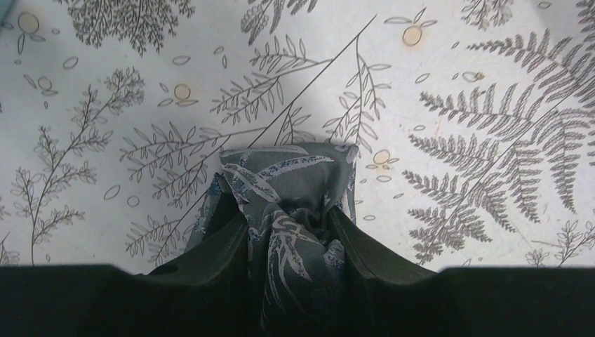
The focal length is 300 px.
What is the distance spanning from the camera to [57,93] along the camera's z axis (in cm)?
14.0

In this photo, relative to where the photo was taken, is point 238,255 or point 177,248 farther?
point 177,248

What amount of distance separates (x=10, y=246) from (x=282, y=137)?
158 millimetres

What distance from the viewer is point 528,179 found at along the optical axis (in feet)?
0.49

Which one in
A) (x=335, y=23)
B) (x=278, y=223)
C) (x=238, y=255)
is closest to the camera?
(x=238, y=255)

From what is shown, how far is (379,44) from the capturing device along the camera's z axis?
0.440 ft

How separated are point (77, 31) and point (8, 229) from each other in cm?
11.1

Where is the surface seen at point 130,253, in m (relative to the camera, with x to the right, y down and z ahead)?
(-0.091, 0.044, 0.162)

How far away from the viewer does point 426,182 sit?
0.15 m

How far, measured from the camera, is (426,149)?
5.75 inches

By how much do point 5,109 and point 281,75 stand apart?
0.13 metres

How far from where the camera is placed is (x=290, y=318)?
0.324 ft

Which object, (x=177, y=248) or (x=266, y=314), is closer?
(x=266, y=314)

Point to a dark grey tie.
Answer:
(281, 182)

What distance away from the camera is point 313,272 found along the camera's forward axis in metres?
0.10

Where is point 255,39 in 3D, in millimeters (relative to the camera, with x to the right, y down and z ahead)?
(-19, -59, 134)

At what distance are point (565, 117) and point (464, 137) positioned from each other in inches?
1.89

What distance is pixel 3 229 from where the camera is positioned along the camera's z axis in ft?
0.52
